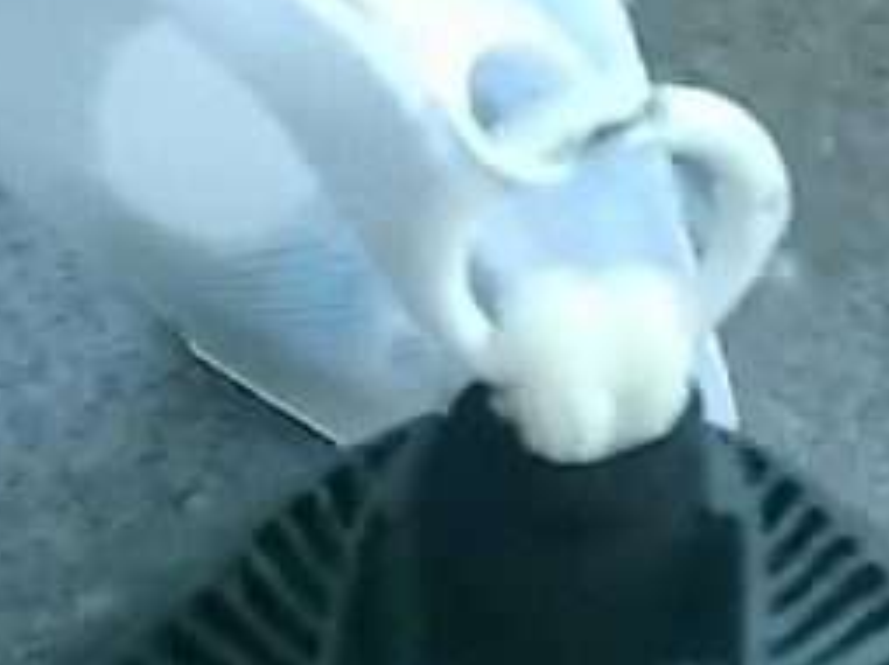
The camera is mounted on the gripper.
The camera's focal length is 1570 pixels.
Prompt: What's the actual width across the white bead?
Response: 1.5 centimeters

Prompt: Tell me the distance from the viewpoint to the white bead.
Response: 11.1 centimeters

